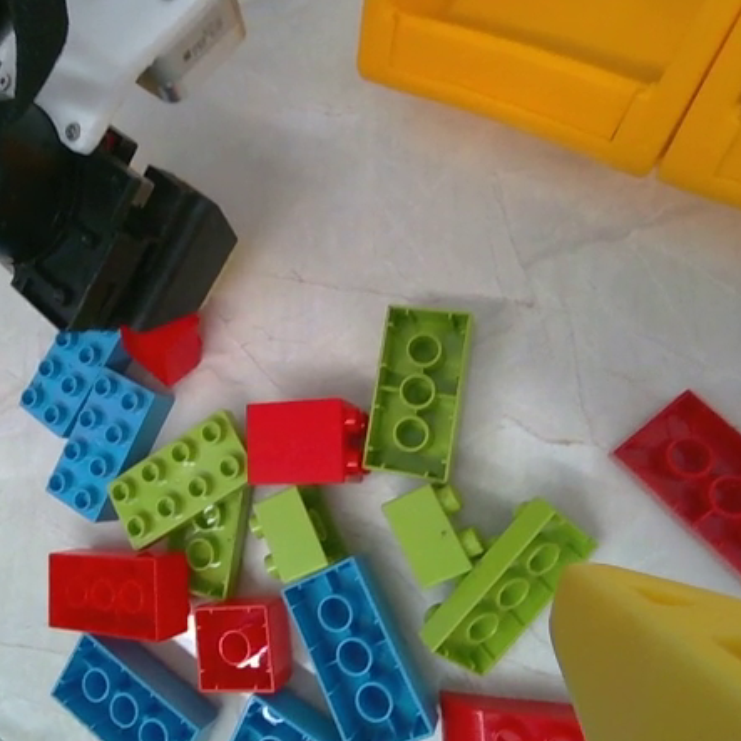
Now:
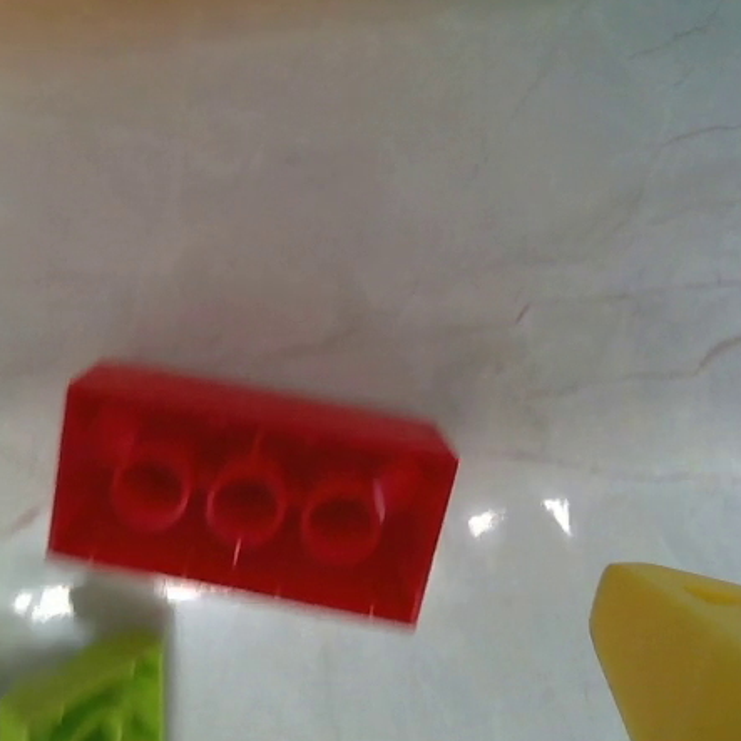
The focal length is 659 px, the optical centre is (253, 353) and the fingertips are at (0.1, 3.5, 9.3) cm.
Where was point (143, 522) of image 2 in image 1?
[674, 468]
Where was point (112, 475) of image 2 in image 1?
[670, 440]
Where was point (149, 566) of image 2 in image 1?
[658, 489]
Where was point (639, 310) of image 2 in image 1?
out of view
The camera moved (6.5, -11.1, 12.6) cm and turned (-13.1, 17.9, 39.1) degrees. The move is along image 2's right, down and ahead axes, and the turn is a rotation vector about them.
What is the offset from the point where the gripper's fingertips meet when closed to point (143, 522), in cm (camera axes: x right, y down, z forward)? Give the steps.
In image 1: (674, 468)
Lens distortion: small
Corrected for the turn = (674, 468) rotated by (13.1, -17.9, -39.1) degrees = (379, 124)
Shift in y = 124 − 522 = -398 px
Pixels from centre = 124 − 353 = -229 px
Depth = (focal length × move down − pixels from centre × move ahead) / shift = (659 × (-11.1) − (-229) × 12.6) / (-398) = (-7314.9 − (-2885.4)) / (-398) = -4429.5 / (-398) = 11.1 cm
Right of the camera = (x − centre x) × depth / focal length = (143 − 253) × 11.1 / 659 = -1.9 cm
Down from the camera = (y − centre y) × depth / focal length = (522 − 353) × 11.1 / 659 = 2.8 cm
From the fingertips = (right, down, depth) − fingertips = (-1.9, 2.8, 11.1) − (0.1, 3.5, 9.3) = (-2.0, -0.7, 1.8) cm
Would the fingertips close on that exact spot? no
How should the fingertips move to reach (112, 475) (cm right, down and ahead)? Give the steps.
In image 1: (670, 440)
Lens distortion: small
Corrected for the turn = (670, 440) rotated by (13.1, -17.9, -39.1) degrees = (364, 104)
Shift in y = 104 − 475 = -371 px
Pixels from centre = 104 − 353 = -249 px
Depth = (focal length × move down − pixels from centre × move ahead) / shift = (659 × (-11.1) − (-249) × 12.6) / (-371) = (-7314.9 − (-3137.4)) / (-371) = -4177.5 / (-371) = 11.3 cm
Right of the camera = (x − centre x) × depth / focal length = (112 − 253) × 11.3 / 659 = -2.4 cm
Down from the camera = (y − centre y) × depth / focal length = (475 − 353) × 11.3 / 659 = 2.1 cm
From the fingertips = (right, down, depth) − fingertips = (-2.4, 2.1, 11.3) − (0.1, 3.5, 9.3) = (-2.5, -1.4, 2.0) cm
Would the fingertips close on that exact spot? no
